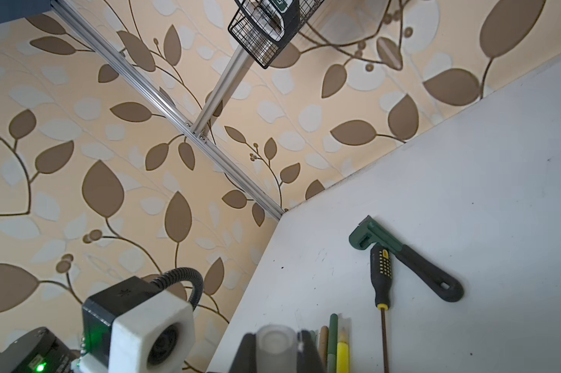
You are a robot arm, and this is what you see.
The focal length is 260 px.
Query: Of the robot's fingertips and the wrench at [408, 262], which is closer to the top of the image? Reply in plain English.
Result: The wrench at [408, 262] is nearer the top of the image than the robot's fingertips.
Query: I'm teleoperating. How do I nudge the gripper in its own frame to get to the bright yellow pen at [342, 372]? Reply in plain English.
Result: Shift 8.5 centimetres to the right, 23.7 centimetres down and 13.5 centimetres forward.
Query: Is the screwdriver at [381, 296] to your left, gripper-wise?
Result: No.
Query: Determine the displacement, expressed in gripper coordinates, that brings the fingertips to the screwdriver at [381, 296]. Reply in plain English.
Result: In the end effector's own frame, reaching the screwdriver at [381, 296] takes a move of 14.5 centimetres to the right, 17.5 centimetres down and 19.2 centimetres forward.
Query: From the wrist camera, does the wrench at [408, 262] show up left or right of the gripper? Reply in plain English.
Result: Right, judging by the image.
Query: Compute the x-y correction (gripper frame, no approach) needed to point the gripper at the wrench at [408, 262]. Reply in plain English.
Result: Aligning the claw with the wrench at [408, 262] in the tool frame takes 18.4 centimetres to the right and 14.0 centimetres down.
